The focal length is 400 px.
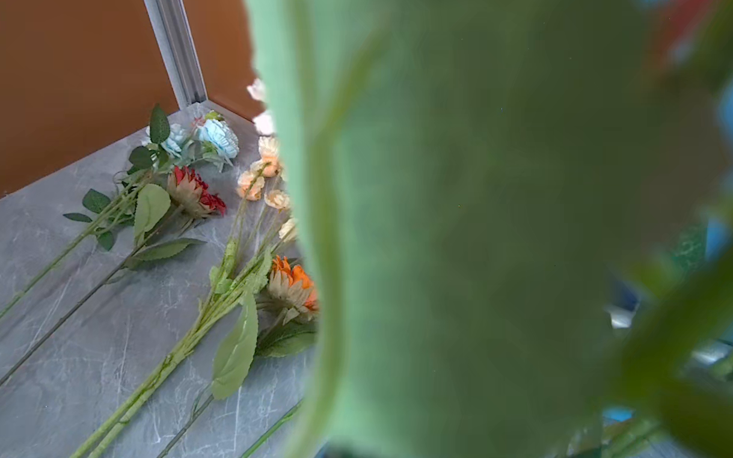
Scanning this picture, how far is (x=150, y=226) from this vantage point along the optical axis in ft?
1.841

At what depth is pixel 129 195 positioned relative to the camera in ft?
1.950

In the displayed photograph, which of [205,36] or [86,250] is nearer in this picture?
[86,250]

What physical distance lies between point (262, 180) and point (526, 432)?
586 mm

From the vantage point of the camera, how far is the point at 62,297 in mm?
526

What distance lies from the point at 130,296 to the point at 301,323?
0.213m

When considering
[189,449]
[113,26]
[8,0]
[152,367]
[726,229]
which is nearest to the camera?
[726,229]

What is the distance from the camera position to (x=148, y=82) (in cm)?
76.6

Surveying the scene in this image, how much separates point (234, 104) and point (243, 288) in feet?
1.396

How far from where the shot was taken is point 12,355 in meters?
0.482

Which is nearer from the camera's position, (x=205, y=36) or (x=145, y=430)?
(x=145, y=430)

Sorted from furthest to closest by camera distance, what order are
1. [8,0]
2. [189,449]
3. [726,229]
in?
1. [8,0]
2. [189,449]
3. [726,229]

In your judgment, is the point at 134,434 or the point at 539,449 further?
the point at 134,434

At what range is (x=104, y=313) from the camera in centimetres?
51.0

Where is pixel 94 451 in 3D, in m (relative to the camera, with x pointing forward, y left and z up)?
(0.416, 0.233, -0.177)

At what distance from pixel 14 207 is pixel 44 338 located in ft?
0.811

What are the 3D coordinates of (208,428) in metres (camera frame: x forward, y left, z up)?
(0.429, 0.144, -0.170)

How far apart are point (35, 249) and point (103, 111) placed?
0.268 meters

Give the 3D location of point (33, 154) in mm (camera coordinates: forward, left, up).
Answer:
(683, 506, 113)

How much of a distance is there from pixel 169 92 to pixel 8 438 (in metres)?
0.566

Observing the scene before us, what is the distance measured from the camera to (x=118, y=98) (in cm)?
73.9

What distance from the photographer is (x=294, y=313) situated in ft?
1.495

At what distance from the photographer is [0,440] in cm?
43.2
